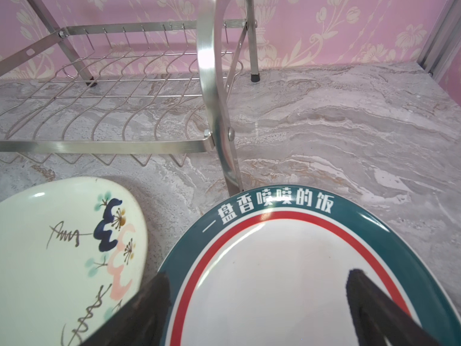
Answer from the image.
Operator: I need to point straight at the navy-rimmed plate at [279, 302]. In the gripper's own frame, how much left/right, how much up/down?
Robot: 1.8 cm to the right and 6.9 cm down
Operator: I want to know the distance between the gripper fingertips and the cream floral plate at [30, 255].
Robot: 23.2 cm
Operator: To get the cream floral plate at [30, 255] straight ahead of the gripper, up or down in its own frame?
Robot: down
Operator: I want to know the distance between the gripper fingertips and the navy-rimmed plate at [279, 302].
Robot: 7.8 cm
